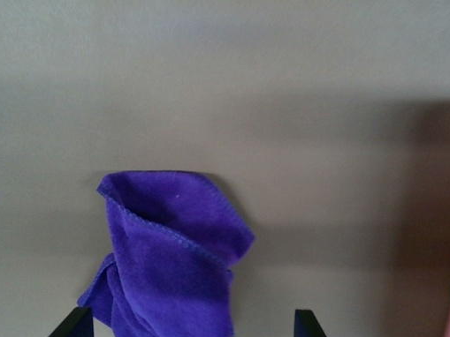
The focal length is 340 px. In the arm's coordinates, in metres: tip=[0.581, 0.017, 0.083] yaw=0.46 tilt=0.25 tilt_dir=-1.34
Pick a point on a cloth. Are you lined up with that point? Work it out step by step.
Cloth: pixel (174, 280)
Spot straight below the gripper: (202, 280)
Error right in the picture ~ -0.016 m
Error up in the picture ~ 0.000 m
Picture right, in the arm's axes = (cos(yaw), sin(yaw)) = (cos(0.46), sin(0.46)) = (0.896, 0.444)
Picture up, in the arm's axes = (-sin(yaw), cos(yaw)) = (-0.444, 0.896)
Move = error right * picture right + error up * picture up = -0.016 * (0.896, 0.444) + 0.000 * (-0.444, 0.896) = (-0.014, -0.007) m
Goal = tip + move = (0.581, 0.017) + (-0.014, -0.007) = (0.567, 0.010) m
Distance to move = sqrt((-0.014)**2 + (-0.007)**2) = 0.016 m
Lined up (within 0.02 m)? 0.016 < 0.02, so yes
